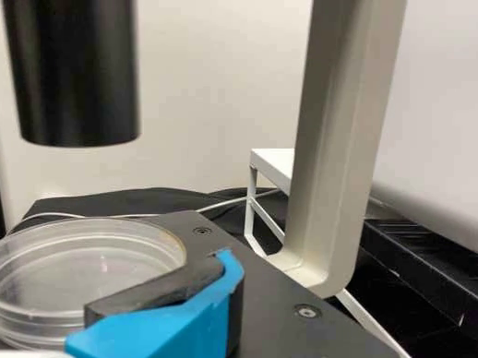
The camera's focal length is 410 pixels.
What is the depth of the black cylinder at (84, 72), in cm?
13.0
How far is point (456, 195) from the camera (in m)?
0.254
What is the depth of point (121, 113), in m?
0.137
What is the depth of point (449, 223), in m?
0.260
